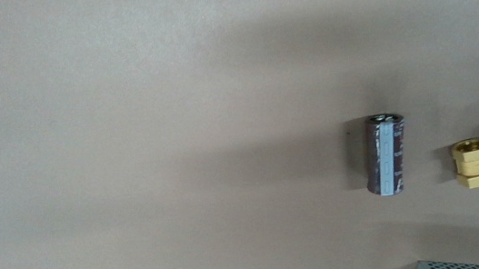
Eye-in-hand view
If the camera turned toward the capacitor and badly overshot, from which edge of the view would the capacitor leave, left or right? Left.
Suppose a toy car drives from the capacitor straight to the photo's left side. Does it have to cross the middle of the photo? Yes.
